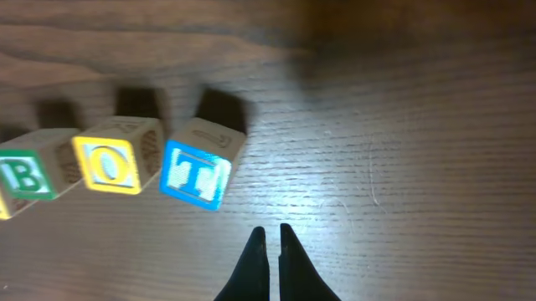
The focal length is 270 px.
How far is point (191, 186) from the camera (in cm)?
12.6
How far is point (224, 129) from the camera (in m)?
0.14
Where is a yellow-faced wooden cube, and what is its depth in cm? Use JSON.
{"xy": [118, 147], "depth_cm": 12.5}
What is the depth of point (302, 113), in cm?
13.4
